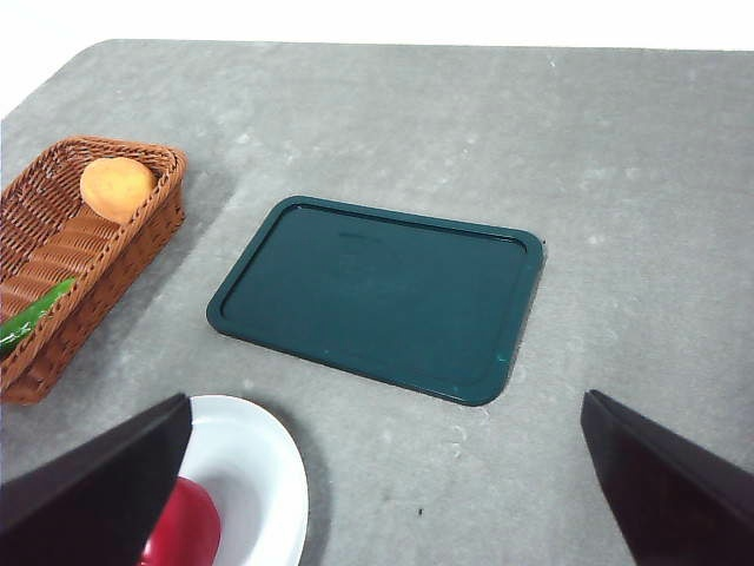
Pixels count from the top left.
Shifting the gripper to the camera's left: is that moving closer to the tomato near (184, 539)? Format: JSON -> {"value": "yes"}
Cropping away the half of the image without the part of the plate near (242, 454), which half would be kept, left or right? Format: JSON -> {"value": "left"}
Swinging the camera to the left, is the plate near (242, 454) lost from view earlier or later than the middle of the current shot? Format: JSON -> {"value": "later"}
